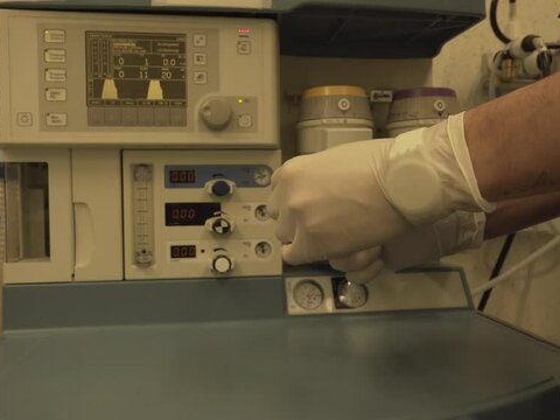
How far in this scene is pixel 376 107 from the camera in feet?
3.65

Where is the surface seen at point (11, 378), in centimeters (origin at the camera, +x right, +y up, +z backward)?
(-34, -21, -62)

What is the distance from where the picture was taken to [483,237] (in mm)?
833

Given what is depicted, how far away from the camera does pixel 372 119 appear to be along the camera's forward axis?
100 cm

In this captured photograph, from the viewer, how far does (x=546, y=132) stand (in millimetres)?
432

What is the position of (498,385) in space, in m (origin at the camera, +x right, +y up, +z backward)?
(0.26, -0.21, -0.60)

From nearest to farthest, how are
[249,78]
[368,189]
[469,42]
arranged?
[368,189]
[249,78]
[469,42]

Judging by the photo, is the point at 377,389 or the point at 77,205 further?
the point at 77,205

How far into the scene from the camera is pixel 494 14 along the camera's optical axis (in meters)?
1.26

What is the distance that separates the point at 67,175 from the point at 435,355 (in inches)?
25.5

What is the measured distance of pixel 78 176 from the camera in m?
0.84

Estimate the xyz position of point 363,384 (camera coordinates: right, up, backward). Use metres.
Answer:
(0.10, -0.21, -0.61)

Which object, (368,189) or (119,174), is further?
(119,174)

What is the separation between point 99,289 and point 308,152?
442mm

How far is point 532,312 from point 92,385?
1212mm

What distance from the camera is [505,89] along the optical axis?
129 centimetres

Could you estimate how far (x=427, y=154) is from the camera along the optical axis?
21.0 inches

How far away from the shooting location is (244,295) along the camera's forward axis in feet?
2.91

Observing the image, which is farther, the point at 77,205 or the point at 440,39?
the point at 440,39

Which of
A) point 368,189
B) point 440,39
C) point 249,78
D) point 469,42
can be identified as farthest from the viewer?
point 469,42

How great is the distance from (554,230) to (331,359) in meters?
0.92

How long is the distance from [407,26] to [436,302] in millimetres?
537

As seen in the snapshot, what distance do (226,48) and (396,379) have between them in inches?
22.5
